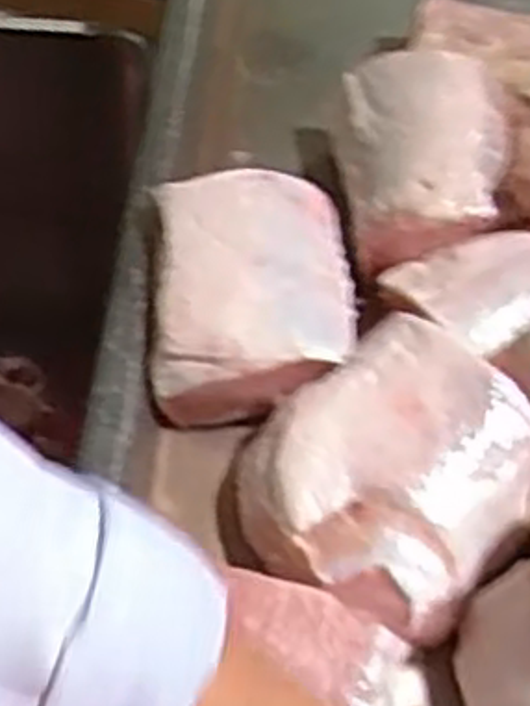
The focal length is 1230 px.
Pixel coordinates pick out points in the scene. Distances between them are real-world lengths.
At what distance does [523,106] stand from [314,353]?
1.117 ft

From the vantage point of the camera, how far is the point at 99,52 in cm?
125.7

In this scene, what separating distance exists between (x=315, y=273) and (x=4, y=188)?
30.52 inches

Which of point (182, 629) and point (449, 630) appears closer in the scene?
point (182, 629)

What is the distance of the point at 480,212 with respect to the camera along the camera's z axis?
80.1 cm

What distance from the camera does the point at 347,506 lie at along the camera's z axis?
647mm

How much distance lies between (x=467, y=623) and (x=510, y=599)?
0.087ft

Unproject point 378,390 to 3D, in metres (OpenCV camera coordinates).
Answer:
(0.063, 0.021, 0.689)

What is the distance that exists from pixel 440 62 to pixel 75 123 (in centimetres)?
57.3

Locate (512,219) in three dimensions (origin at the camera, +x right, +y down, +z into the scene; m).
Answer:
(0.158, -0.085, 0.804)

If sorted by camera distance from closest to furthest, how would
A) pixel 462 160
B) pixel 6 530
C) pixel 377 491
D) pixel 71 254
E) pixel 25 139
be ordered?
pixel 6 530, pixel 377 491, pixel 462 160, pixel 25 139, pixel 71 254

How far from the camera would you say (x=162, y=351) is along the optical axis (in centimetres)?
71.0

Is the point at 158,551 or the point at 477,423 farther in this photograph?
the point at 477,423

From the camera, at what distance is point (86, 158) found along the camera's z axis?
4.603ft

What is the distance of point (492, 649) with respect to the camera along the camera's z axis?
2.049ft

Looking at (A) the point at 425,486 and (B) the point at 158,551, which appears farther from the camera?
(A) the point at 425,486

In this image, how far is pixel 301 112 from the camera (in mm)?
950

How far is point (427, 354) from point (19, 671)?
403 millimetres

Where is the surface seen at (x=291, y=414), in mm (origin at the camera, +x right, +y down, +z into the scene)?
(15, 34, 690)

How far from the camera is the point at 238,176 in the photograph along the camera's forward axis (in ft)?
2.605

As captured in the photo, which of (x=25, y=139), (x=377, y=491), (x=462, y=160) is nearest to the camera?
(x=377, y=491)

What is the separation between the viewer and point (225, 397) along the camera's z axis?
71.6cm

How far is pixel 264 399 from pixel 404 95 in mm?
267
